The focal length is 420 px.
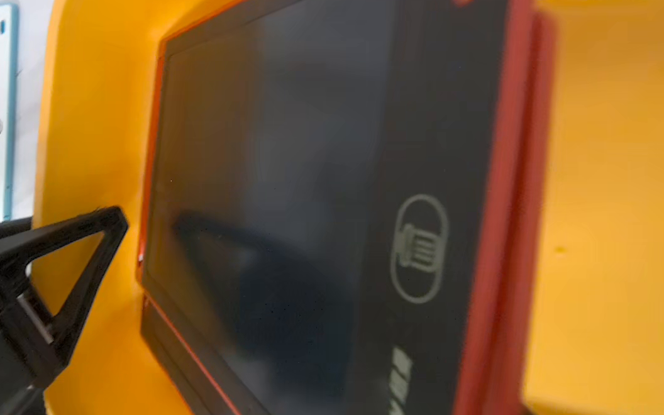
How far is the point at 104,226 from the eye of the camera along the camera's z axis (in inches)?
8.22

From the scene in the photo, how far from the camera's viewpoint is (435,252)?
0.324 ft

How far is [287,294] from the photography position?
139mm

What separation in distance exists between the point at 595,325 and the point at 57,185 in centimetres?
25.7

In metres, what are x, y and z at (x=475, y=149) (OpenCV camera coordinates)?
(0.026, -0.011, 0.088)

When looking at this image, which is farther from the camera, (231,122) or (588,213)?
(588,213)

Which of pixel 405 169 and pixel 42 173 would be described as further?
pixel 42 173

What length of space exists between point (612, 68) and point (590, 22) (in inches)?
0.78

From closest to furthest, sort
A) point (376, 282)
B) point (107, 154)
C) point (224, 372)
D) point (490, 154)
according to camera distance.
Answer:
point (490, 154) < point (376, 282) < point (224, 372) < point (107, 154)

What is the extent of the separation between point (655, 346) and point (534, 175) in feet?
0.52

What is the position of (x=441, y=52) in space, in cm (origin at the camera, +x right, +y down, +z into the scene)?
(2.2, -3.1, 9.3)

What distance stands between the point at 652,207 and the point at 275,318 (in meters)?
0.16

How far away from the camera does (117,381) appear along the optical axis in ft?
0.72

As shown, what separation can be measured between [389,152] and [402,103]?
11 mm

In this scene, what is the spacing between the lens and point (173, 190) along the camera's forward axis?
21.1 cm

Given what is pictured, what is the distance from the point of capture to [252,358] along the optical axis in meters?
0.15

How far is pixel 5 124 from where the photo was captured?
0.28 m

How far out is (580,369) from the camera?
20.7cm

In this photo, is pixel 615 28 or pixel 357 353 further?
pixel 615 28

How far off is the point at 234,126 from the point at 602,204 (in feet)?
0.51

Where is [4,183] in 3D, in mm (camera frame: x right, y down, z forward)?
(-255, -17, 286)

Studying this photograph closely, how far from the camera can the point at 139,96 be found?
0.777ft

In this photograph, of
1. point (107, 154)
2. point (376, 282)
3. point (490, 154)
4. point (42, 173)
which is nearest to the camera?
point (490, 154)
